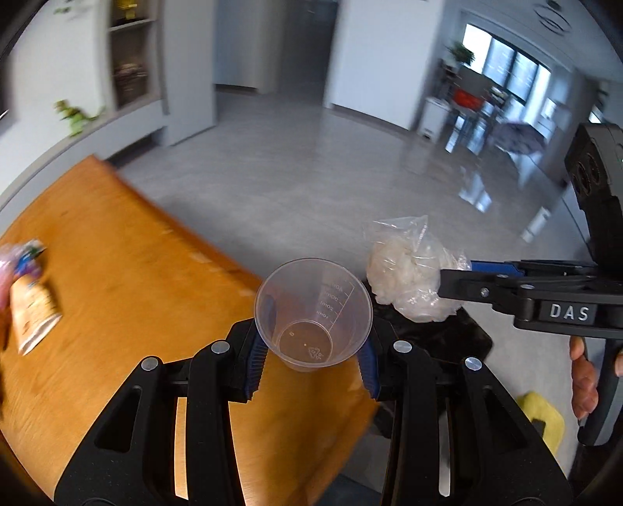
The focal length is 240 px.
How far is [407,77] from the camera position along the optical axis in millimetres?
1447

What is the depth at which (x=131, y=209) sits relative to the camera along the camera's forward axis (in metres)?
0.28

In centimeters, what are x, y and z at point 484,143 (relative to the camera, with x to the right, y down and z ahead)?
(216.1, -132.9, 224.4)

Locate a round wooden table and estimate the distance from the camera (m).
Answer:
[117, 280], 0.205 m

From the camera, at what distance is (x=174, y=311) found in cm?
19.9

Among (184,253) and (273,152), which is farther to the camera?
(273,152)

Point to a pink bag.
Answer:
(6, 269)

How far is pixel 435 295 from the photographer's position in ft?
0.48

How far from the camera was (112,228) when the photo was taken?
0.825 feet

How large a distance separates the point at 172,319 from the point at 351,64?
2194 millimetres

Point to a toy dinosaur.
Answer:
(74, 115)

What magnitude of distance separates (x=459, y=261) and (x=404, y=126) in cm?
204.4

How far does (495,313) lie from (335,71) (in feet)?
6.99

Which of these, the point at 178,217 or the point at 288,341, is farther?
the point at 178,217

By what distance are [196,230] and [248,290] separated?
734 mm

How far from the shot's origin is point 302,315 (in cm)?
12.8

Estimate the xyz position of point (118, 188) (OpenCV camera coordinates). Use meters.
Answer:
(-0.336, -0.104, 0.306)

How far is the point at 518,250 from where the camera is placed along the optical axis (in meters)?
1.02

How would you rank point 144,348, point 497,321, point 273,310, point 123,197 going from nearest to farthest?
point 273,310, point 144,348, point 123,197, point 497,321

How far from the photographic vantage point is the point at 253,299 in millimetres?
221
